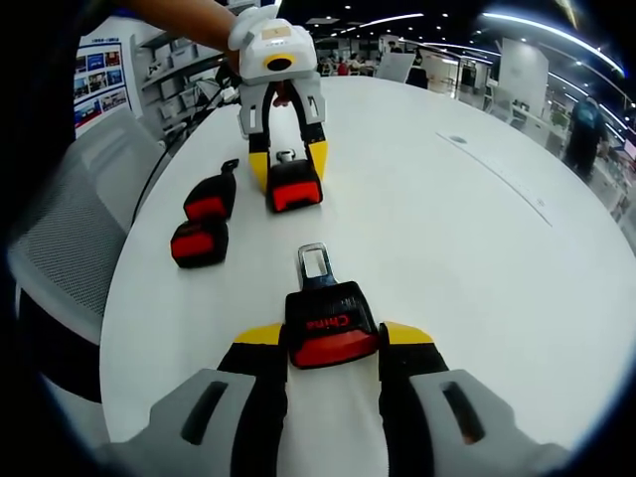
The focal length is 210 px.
Question: How far away does pixel (482, 320) sit from the point where this was shot?
a) 176 mm
b) 119 mm
Answer: b) 119 mm

Question: Between pixel (350, 372) and pixel (233, 140), how much farther out is the latter?
a) 451 mm
b) 296 mm
Answer: b) 296 mm

Question: Hey, which is nearer the camera, pixel (368, 325) or pixel (283, 279)?
a) pixel (368, 325)
b) pixel (283, 279)
Answer: a) pixel (368, 325)

